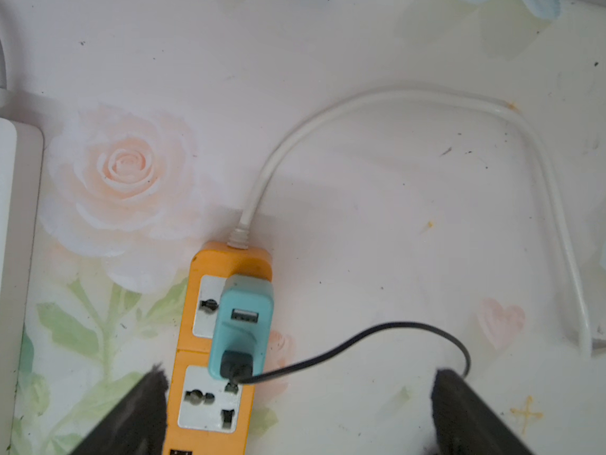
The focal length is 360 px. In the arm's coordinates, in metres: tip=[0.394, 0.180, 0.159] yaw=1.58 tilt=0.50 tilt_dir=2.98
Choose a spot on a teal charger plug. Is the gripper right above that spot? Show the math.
Teal charger plug: pixel (243, 310)
Where the gripper would land: (281, 267)
Offset right in the image: about -0.020 m
Offset up in the image: about -0.005 m
Image right, in the arm's axes = (cos(yaw), sin(yaw)) = (cos(1.58), sin(1.58)) = (-0.009, 1.000)
Image up, in the arm's axes = (-sin(yaw), cos(yaw)) = (-1.000, -0.009)
Move = offset right * image right + offset up * image up = -0.020 * (-0.009, 1.000) + (-0.005) * (-1.000, -0.009) = (0.005, -0.020) m
Goal = tip + move = (0.394, 0.180) + (0.005, -0.020) = (0.399, 0.160) m
Distance to move = sqrt(0.005^2 + (-0.020)^2) = 0.021 m
Lined up (within 0.02 m)? 0.021 >= 0.02, so no
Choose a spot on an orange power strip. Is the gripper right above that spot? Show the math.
Orange power strip: pixel (208, 405)
Where the gripper would land: (281, 267)
Offset right in the image: about -0.043 m
Offset up in the image: about -0.070 m
Image right, in the arm's axes = (cos(yaw), sin(yaw)) = (cos(1.58), sin(1.58)) = (-0.009, 1.000)
Image up, in the arm's axes = (-sin(yaw), cos(yaw)) = (-1.000, -0.009)
Move = offset right * image right + offset up * image up = -0.043 * (-0.009, 1.000) + (-0.070) * (-1.000, -0.009) = (0.070, -0.042) m
Goal = tip + move = (0.394, 0.180) + (0.070, -0.042) = (0.464, 0.138) m
Distance to move = sqrt(0.070^2 + (-0.042)^2) = 0.082 m
Lined up (within 0.02 m)? 0.082 >= 0.02, so no
